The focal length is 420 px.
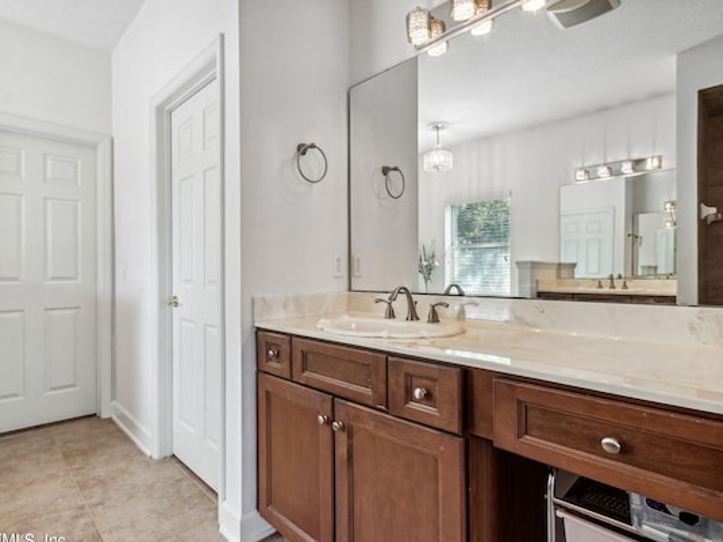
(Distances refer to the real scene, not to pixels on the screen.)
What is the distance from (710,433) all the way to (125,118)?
3.38 meters

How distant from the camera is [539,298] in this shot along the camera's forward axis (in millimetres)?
1515

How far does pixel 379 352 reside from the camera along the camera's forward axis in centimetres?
124

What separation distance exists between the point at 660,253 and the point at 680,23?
2.14ft

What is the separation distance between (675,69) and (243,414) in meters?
1.85

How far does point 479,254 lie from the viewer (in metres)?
1.70

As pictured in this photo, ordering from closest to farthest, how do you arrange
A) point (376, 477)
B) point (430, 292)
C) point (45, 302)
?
1. point (376, 477)
2. point (430, 292)
3. point (45, 302)

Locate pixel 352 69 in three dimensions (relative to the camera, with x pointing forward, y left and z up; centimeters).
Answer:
(213, 5, 101)

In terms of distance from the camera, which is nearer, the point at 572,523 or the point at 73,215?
the point at 572,523

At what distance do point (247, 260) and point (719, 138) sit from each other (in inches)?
61.2

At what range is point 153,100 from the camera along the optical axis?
2426 millimetres

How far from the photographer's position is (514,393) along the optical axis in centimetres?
96

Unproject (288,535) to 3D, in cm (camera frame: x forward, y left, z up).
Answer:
(153, 27, -98)

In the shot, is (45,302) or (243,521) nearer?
(243,521)

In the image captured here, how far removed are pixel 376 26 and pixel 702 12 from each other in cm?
127

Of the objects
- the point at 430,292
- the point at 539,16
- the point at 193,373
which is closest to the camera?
the point at 539,16

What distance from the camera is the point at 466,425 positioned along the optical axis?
3.42ft

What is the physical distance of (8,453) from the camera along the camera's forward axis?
246cm

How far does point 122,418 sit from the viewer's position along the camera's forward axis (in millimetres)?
2889

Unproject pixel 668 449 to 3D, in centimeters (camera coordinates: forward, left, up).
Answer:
(76, -54, -32)

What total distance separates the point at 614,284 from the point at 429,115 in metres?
1.02

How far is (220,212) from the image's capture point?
1.77 meters

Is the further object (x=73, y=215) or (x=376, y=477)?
(x=73, y=215)
